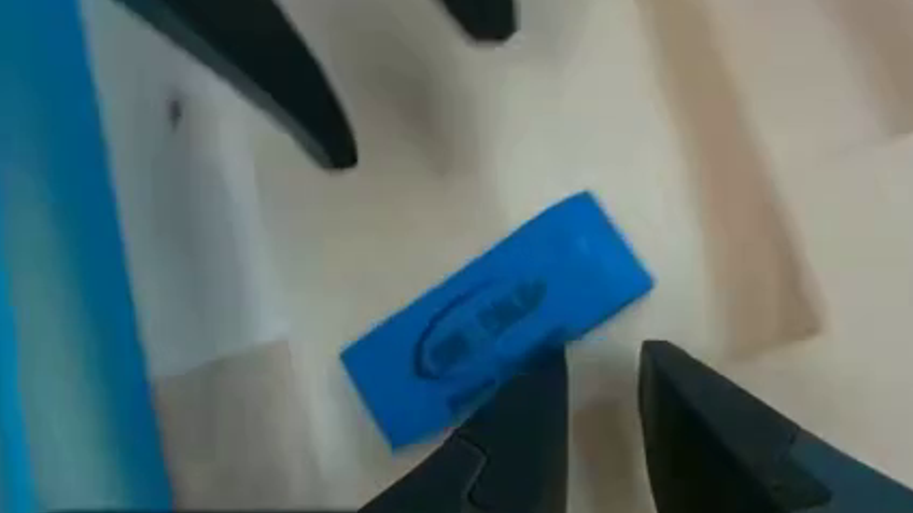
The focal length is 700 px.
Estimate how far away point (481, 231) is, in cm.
12.1
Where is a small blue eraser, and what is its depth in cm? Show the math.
Position in the image: (556, 279)
Edges: (369, 405), (619, 236)
Size in the image = √((619 − 369)² + (405 − 236)²) = 302 px
Actual size ≈ 5.0 cm
Depth = focal length × actual size ÷ size in the image = 700 × 5.0 ÷ 302 = 11.6 cm
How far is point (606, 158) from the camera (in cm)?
11.9
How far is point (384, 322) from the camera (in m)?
0.118
